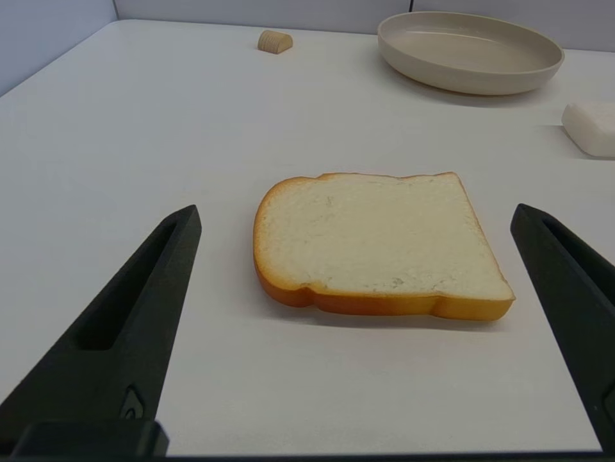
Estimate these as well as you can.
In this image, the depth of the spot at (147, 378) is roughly 0.082 metres.
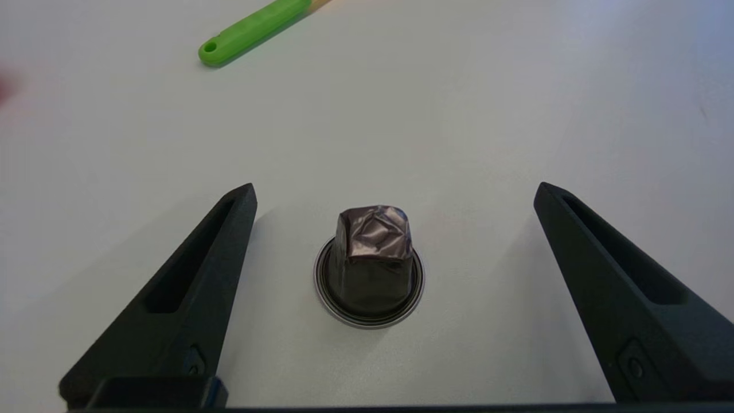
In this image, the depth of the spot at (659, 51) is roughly 0.217 metres.
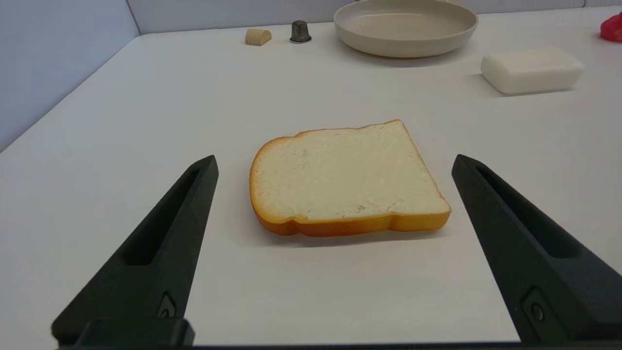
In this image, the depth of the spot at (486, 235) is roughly 0.097 metres.
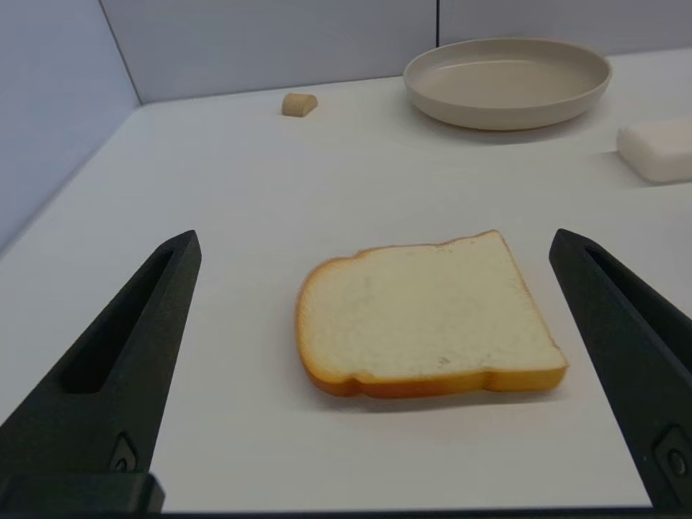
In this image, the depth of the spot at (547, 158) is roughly 0.411 metres.
